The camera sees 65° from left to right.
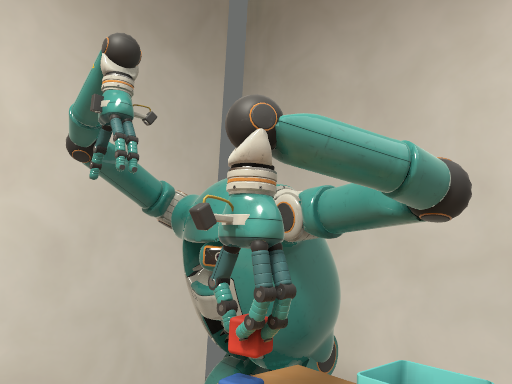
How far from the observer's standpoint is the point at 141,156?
7.023 ft

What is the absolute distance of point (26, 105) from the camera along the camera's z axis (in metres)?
1.777

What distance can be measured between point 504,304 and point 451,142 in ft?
2.151

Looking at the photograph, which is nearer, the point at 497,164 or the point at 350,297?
the point at 497,164

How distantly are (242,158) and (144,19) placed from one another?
6.779 feet

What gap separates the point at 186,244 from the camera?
1.040 metres

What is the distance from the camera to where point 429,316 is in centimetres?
164.2

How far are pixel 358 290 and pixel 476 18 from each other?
1279 mm

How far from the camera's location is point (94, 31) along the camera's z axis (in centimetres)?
201.2

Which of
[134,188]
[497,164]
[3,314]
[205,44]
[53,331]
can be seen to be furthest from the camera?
[205,44]

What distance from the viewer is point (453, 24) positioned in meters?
1.733

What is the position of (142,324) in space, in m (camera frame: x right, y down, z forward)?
(-0.586, 0.685, 2.078)

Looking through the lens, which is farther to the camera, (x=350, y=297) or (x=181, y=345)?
(x=181, y=345)

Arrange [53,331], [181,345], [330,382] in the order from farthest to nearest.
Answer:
[181,345] > [53,331] > [330,382]

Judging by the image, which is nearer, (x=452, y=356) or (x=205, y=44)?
(x=452, y=356)

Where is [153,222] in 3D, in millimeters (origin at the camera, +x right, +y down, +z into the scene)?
(-551, 164, 2162)

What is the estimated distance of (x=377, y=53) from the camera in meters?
1.995

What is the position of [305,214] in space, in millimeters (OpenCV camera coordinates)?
(96, 44, 782)

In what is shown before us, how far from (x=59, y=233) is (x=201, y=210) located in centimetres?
166.1

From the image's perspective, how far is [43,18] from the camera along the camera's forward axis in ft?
6.074

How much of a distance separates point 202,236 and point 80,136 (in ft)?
1.189

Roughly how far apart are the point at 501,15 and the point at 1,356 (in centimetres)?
244.1

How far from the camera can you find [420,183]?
20.38 inches
